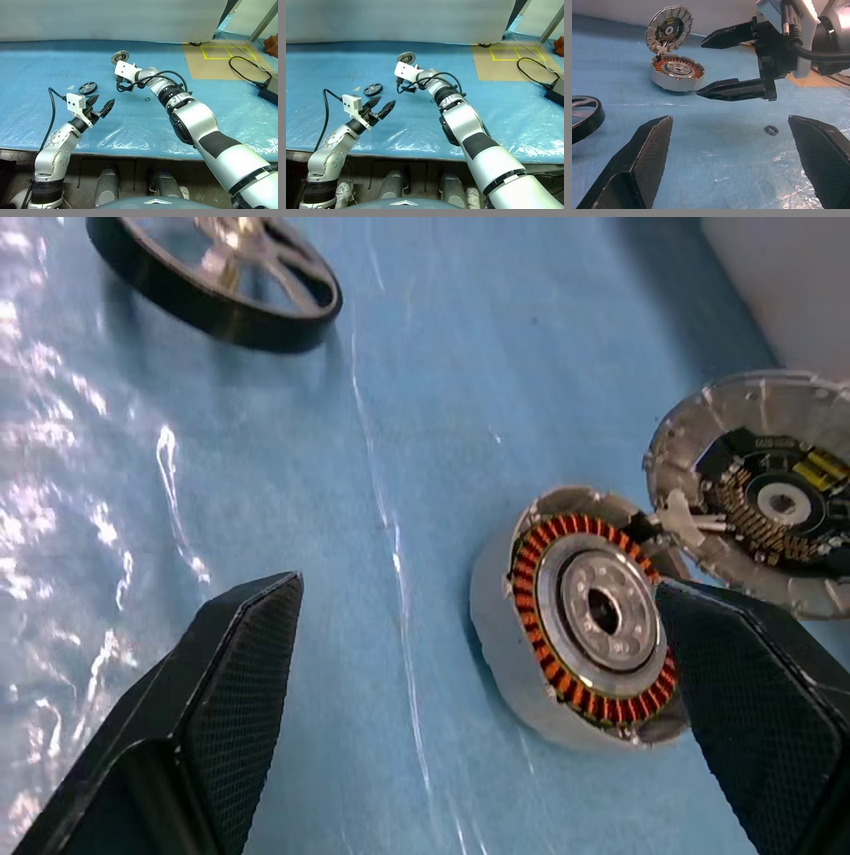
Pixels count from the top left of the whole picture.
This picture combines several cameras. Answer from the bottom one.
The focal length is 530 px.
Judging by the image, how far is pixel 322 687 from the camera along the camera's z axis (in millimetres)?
161

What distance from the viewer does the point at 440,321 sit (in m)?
0.259

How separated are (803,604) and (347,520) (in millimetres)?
161

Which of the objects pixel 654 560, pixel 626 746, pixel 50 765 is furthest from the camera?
pixel 654 560

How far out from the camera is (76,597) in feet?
0.462

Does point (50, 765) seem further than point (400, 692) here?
No

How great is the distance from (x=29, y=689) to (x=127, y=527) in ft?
0.162

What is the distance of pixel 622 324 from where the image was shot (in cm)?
33.1

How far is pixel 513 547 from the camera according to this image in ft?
0.607

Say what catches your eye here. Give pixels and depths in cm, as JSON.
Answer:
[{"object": "motor housing", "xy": [585, 625], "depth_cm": 18.0}]

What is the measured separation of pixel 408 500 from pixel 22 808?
143 mm

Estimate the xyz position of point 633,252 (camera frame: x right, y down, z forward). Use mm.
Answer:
(154, -204, 378)

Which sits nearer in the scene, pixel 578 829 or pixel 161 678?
pixel 161 678

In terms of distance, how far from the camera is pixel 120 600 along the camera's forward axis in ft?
0.477

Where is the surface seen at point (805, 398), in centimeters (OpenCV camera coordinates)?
(10.4, -3.7, 14.2)

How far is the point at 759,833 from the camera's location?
71mm

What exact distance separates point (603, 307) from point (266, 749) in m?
0.335

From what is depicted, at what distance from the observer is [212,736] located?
0.211 ft
